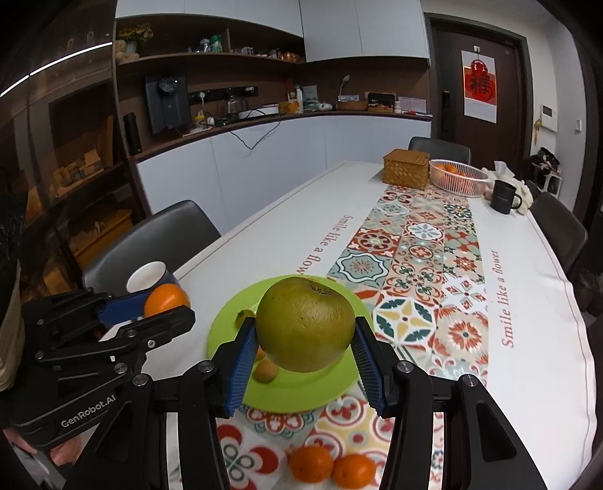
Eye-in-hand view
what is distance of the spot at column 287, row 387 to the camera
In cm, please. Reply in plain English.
The estimated depth of the spot at column 287, row 387 from the camera is 23.6 centimetres.
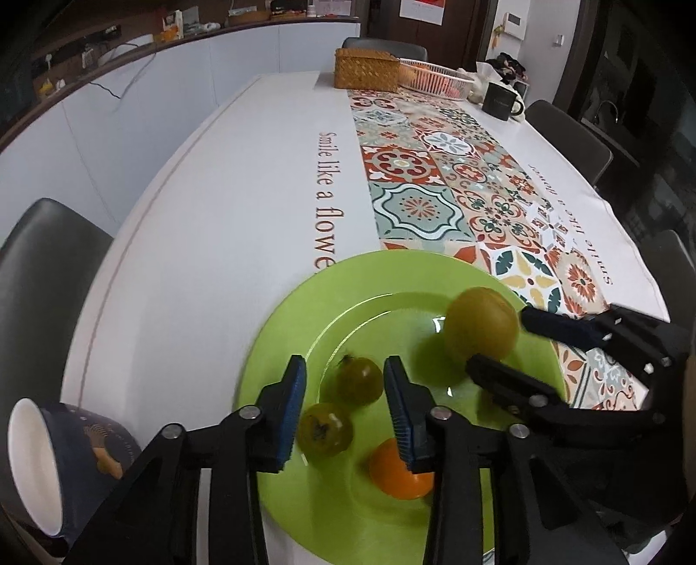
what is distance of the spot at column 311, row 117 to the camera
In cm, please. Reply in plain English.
The estimated depth of the spot at column 311, row 117 from the camera is 38.4 centimetres.
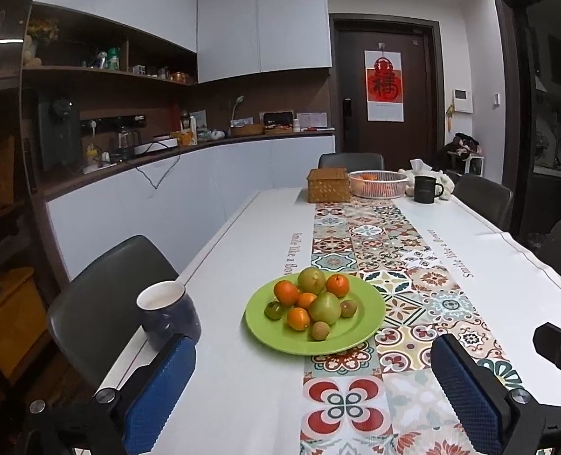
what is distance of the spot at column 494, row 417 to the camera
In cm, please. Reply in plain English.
The estimated depth of the spot at column 494, row 417 from the camera is 4.9 centimetres.
